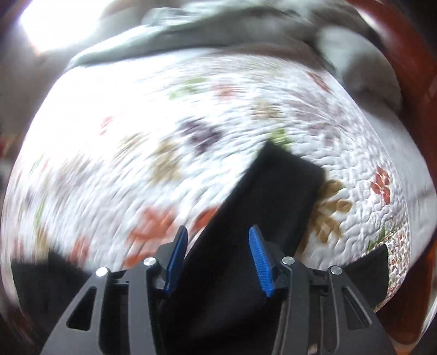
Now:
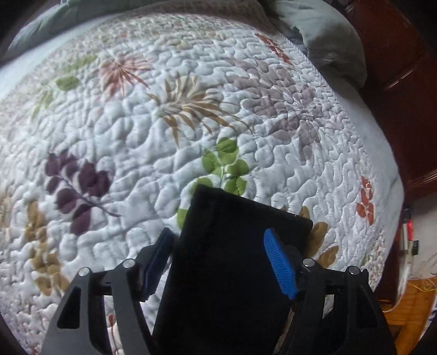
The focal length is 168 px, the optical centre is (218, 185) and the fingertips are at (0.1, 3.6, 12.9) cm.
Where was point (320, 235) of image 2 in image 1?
[335, 188]
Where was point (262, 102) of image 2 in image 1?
[304, 114]
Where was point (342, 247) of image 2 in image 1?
[356, 207]
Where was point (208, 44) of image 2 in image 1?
[274, 80]
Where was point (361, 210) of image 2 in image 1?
[376, 188]
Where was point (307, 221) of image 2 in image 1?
[322, 171]
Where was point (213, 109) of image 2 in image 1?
[276, 115]
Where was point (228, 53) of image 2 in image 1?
[286, 86]
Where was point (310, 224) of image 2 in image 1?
[325, 176]
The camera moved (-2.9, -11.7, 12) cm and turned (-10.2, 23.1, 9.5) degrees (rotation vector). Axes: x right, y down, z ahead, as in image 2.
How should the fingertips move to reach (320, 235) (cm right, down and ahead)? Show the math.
In image 1: (335, 188)
Lens distortion: too large to triangulate
Depth ≈ 15.2 cm
Right of the camera ≈ 11.1 cm
Down from the camera ≈ 5.4 cm
Offset = (right, down, depth) - fingertips = (11.1, 5.4, 15.2) - (0.1, 3.6, 12.9) = (11.0, 1.8, 2.3) cm
Would the fingertips close on that exact spot? no
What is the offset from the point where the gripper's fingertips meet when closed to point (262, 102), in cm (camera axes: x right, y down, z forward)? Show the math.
In image 1: (304, 114)
Lens distortion: too large to triangulate
Depth ≈ 17.5 cm
Right of the camera ≈ 5.1 cm
Down from the camera ≈ -9.8 cm
Offset = (right, down, depth) - fingertips = (5.1, -9.8, 17.5) - (0.1, 3.6, 12.9) = (5.0, -13.4, 4.6) cm
Would the fingertips close on that exact spot? no
